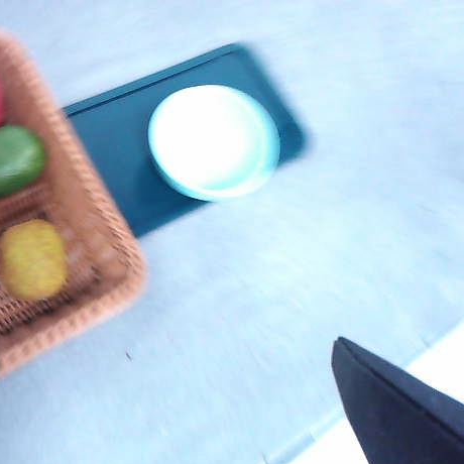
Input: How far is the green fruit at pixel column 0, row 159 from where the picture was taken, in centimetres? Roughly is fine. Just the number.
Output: 40
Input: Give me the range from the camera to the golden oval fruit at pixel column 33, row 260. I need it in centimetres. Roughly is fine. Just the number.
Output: 38
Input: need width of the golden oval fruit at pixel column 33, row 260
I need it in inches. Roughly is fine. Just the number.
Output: 2
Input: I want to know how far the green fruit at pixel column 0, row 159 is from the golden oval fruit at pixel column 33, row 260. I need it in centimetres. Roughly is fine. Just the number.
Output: 10
